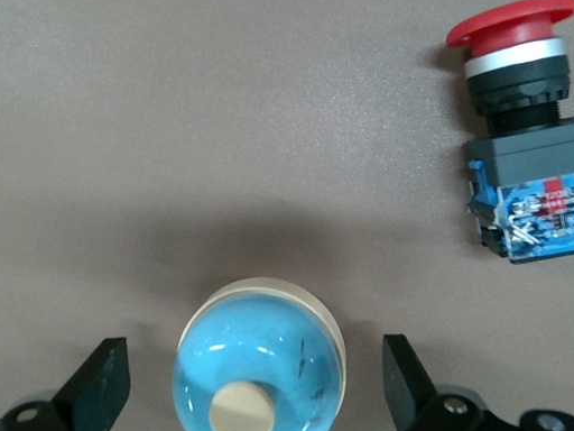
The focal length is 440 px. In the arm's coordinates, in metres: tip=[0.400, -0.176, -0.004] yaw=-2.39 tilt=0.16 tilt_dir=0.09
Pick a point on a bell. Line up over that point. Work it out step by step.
Bell: pixel (259, 382)
Spot straight below the gripper: (255, 343)
Gap right in the picture ≈ 0.006 m
Gap up in the picture ≈ 0.000 m
Picture right, in the arm's axes = (cos(yaw), sin(yaw)) = (cos(-2.39), sin(-2.39)) = (-0.731, -0.683)
Picture up, in the arm's axes = (-sin(yaw), cos(yaw)) = (0.683, -0.731)
Move = gap right × picture right + gap up × picture up = 0.006 × (-0.731, -0.683) + 0.000 × (0.683, -0.731) = (-0.004, -0.004) m
Goal = tip + move = (0.400, -0.176) + (-0.004, -0.004) = (0.396, -0.180) m
Distance to move = √((-0.004)² + (-0.004)²) = 0.006 m
Lined up already (within 0.02 m)? 0.006 < 0.02, so yes
